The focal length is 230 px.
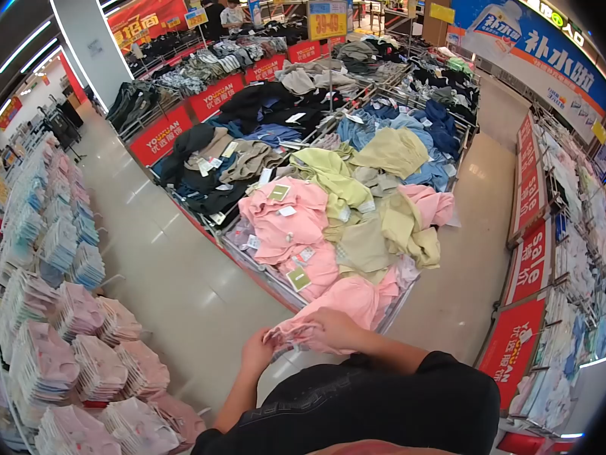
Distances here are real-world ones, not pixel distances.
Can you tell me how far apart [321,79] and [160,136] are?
5.339 feet

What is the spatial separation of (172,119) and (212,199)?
5.403ft

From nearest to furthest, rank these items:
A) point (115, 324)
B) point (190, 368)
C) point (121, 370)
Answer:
point (121, 370) < point (115, 324) < point (190, 368)

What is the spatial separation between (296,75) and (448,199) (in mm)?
1326

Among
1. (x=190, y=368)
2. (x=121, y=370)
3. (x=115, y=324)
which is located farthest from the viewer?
(x=190, y=368)

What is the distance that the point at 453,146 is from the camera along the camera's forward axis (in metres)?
1.074

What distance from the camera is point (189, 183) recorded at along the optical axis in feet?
3.406

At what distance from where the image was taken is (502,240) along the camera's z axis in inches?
64.61

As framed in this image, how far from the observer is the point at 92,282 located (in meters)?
1.226

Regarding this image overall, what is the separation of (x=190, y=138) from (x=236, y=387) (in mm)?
1111

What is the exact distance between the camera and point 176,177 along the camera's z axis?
100.8cm

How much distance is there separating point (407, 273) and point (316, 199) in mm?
431

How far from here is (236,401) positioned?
1.291 ft

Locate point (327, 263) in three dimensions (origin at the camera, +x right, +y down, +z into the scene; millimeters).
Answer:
(89, 130, 829)

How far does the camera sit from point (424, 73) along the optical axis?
5.435ft

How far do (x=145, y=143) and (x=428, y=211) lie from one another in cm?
238.8

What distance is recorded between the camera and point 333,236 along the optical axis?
2.914 ft

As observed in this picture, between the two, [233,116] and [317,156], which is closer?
[317,156]

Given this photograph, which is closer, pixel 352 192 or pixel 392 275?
pixel 392 275

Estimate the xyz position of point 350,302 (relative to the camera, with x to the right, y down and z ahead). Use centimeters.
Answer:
(15.3, 24.1, 71.2)

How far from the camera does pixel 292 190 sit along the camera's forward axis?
853 millimetres

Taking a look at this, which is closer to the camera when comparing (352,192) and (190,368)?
(352,192)

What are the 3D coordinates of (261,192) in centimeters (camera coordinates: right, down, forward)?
(-15.1, -13.1, 84.9)
